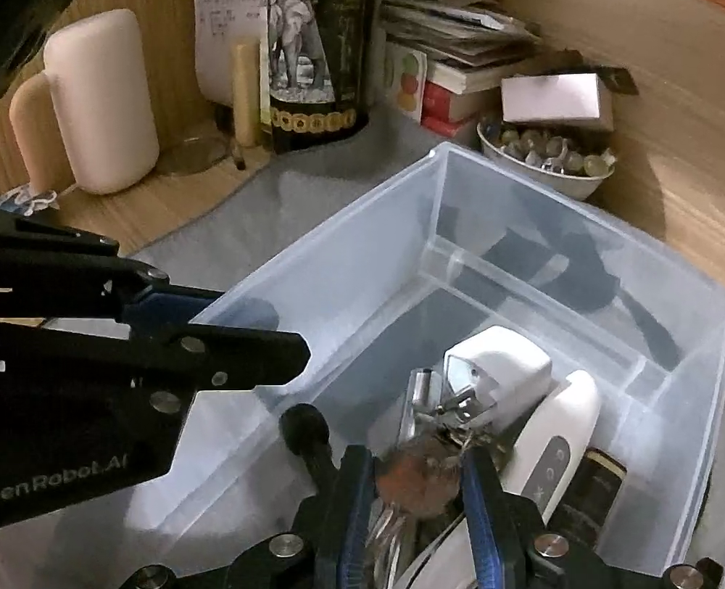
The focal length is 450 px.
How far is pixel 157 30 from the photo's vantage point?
1.086ft

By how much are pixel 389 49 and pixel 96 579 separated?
1.199ft

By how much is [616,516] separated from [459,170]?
0.588 ft

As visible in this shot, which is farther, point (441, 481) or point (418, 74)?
point (418, 74)

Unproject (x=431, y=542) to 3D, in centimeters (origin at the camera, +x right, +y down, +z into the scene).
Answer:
(2.2, 8.3, 13.2)

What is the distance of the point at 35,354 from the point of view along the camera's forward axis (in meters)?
0.073

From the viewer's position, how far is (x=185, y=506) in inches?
6.35

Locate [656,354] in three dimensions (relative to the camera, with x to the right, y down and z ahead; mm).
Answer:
(147, 26, 188)

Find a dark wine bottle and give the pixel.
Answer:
(317,61)

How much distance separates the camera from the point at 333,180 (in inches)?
12.24

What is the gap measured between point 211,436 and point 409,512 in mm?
96

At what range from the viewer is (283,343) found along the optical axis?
140mm

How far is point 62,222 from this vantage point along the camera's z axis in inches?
12.51

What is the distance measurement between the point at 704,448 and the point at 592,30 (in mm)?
328

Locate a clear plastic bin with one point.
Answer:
(712,409)

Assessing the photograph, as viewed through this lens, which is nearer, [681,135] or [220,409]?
[220,409]

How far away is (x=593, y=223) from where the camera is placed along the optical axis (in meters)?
0.179

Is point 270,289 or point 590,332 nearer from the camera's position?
point 270,289

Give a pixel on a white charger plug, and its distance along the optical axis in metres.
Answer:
(498, 365), 0.168 metres

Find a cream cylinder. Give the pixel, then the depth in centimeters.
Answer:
(99, 97), 28.0 centimeters

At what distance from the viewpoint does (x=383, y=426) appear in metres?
0.190
